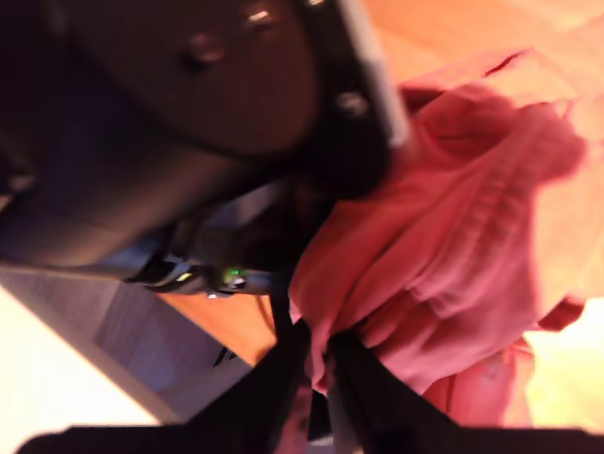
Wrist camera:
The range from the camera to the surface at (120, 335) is 363 millimetres.
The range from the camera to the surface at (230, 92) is 89 millimetres.
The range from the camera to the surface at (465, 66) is 260 millimetres.
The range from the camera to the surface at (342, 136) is 116 millimetres.
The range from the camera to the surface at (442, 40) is 265 millimetres.
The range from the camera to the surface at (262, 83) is 97 millimetres.
